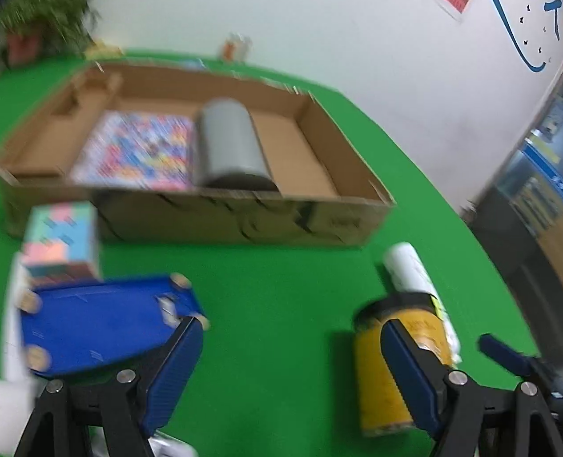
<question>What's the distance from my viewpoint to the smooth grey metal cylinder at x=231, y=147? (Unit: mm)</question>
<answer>255</answer>
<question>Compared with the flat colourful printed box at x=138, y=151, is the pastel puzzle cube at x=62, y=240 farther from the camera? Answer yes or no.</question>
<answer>No.</answer>
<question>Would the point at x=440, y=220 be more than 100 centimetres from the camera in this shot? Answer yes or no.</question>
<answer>No.</answer>
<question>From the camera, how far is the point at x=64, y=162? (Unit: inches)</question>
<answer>7.5</answer>
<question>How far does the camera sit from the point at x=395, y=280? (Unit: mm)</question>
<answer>330</answer>
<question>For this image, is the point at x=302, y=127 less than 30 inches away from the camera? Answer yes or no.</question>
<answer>Yes.</answer>
